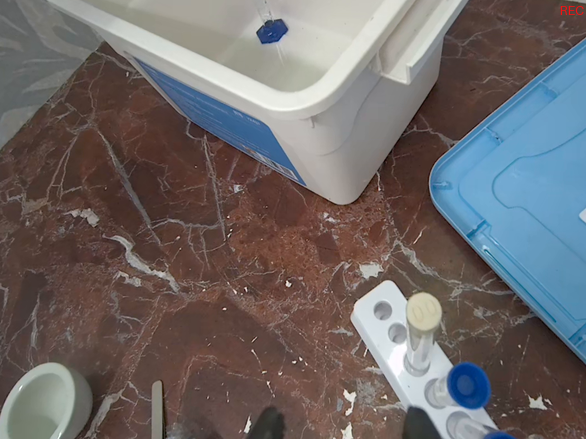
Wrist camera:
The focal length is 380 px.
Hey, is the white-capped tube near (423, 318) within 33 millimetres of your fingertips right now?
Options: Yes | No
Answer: No
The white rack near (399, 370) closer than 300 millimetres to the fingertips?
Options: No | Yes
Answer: Yes
